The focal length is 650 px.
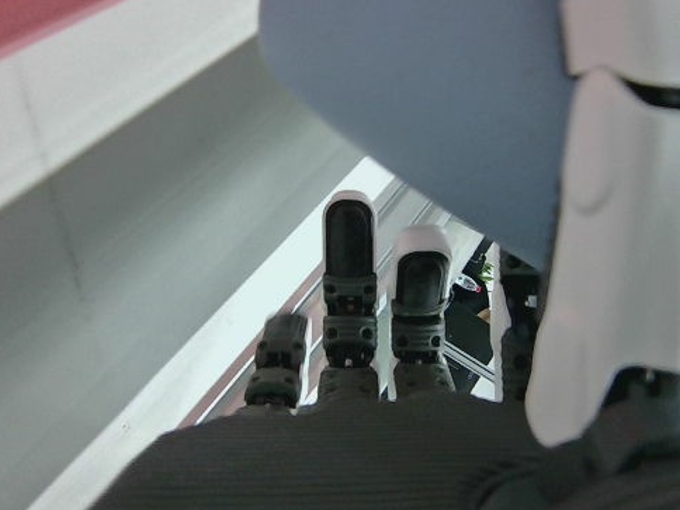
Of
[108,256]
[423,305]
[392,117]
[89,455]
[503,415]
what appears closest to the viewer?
[503,415]

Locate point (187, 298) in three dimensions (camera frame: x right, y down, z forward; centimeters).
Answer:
(-15.5, 4.4, 67.5)

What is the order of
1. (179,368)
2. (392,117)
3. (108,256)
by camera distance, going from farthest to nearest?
(179,368)
(108,256)
(392,117)

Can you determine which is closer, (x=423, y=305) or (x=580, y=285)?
(x=580, y=285)

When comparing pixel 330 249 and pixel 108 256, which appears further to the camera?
pixel 108 256

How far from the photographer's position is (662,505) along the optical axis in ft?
0.237

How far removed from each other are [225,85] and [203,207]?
0.126 metres

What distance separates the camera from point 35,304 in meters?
0.461

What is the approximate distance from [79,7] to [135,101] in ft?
0.741

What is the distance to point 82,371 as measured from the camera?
1.857ft

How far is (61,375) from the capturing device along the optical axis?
541 mm

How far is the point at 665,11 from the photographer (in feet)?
0.266

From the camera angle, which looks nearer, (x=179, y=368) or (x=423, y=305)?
(x=423, y=305)

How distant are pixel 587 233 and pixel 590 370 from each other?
0.061ft

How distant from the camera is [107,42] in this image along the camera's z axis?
38.2 cm

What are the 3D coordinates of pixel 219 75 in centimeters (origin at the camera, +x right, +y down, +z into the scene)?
(-9.3, -13.9, 50.3)

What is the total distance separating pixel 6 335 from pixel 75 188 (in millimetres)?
113

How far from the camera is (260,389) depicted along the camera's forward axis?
20.5 centimetres

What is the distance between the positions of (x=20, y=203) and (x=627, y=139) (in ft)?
1.268

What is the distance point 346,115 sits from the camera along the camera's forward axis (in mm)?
151

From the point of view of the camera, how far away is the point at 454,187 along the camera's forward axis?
139 millimetres

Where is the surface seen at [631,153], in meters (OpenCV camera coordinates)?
(0.038, -0.013, 0.082)

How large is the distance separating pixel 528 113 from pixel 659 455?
0.057 m
